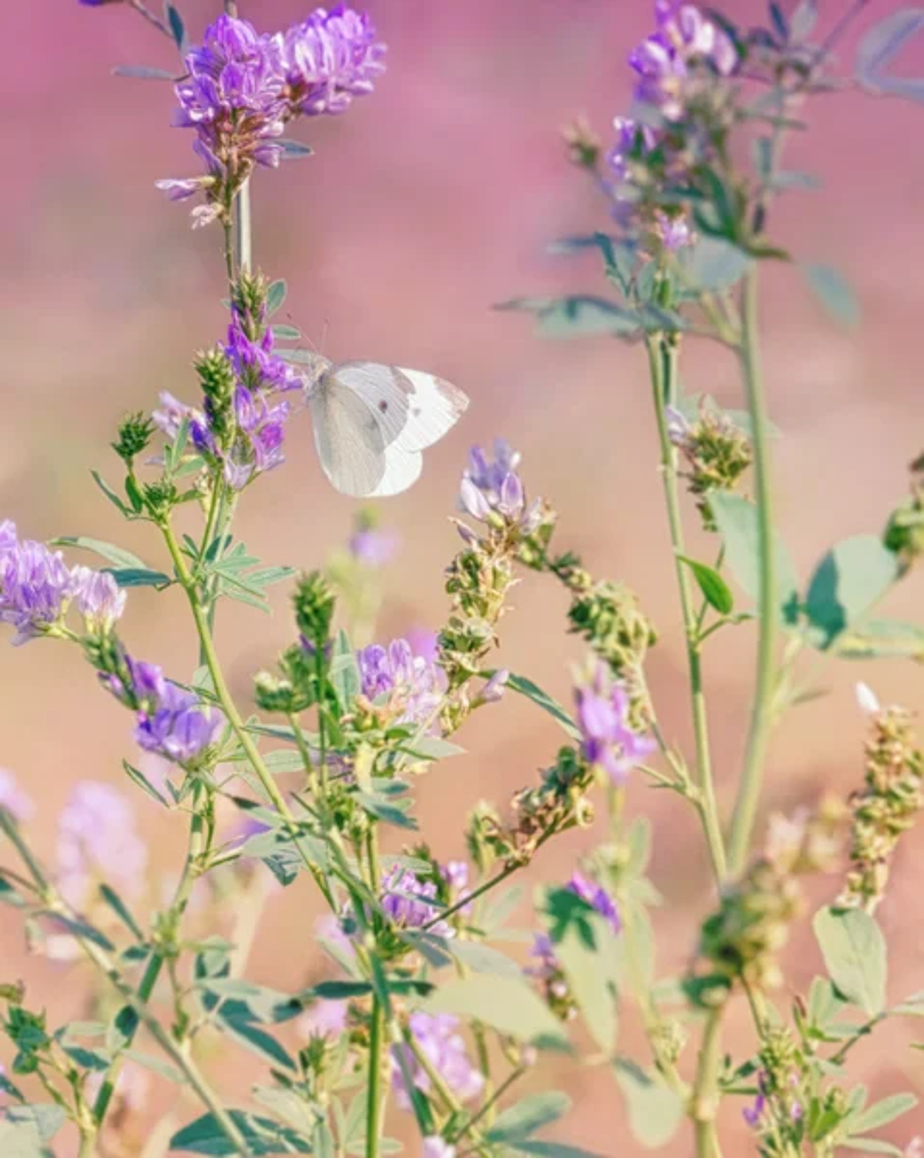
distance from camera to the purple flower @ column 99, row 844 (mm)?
The scene depth at the purple flower @ column 99, row 844 is 410 millimeters.
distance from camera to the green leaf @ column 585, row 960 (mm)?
The scene depth at the green leaf @ column 585, row 960 is 249 millimeters.
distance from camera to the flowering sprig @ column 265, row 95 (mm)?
The scene depth at the flowering sprig @ column 265, row 95 is 359 millimeters.
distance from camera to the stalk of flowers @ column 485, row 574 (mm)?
The scene depth at the stalk of flowers @ column 485, row 574 is 330 millimeters.
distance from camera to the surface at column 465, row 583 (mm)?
The scene depth at the surface at column 465, row 583 is 332 millimeters.
